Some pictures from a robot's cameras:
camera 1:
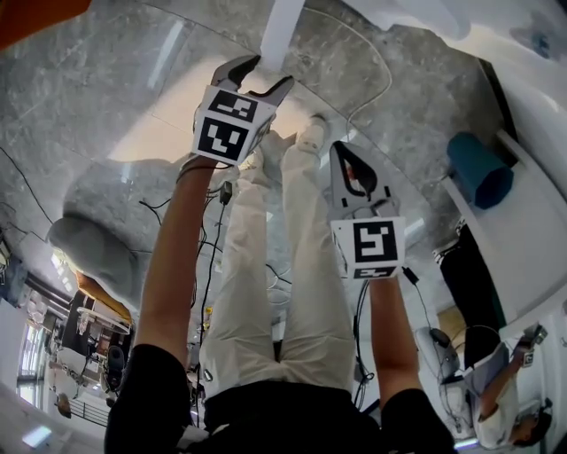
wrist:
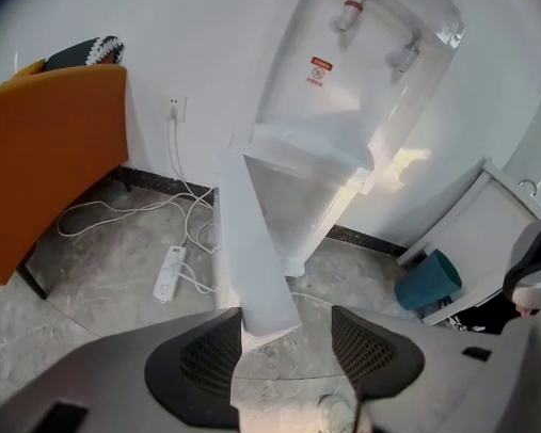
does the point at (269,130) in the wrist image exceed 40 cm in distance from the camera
nope
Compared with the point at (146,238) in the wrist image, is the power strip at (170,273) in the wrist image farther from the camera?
nope
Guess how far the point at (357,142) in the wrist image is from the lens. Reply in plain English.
27.6 cm.
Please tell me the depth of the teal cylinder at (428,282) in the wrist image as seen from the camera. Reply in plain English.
Looks like 48.8 cm.
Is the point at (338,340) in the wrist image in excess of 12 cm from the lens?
nope
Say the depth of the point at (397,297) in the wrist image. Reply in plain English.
It's roughly 62.1 cm from the lens.
